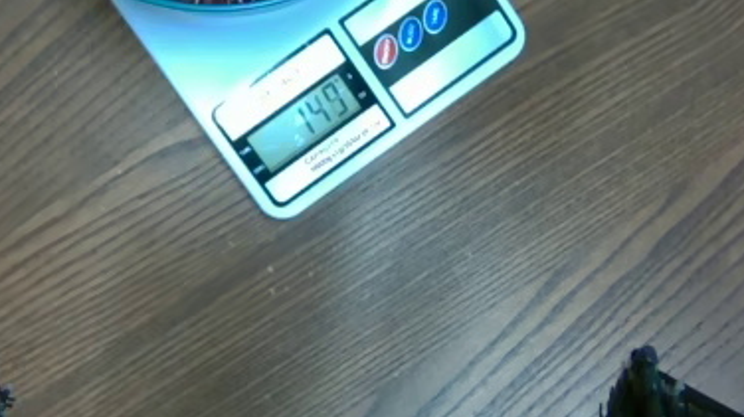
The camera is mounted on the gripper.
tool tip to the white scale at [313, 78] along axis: 21.7 centimeters.
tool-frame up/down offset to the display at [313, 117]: 4.0 centimeters down.
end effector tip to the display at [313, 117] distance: 21.6 centimeters.
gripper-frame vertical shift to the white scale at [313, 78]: 2.2 centimeters down.
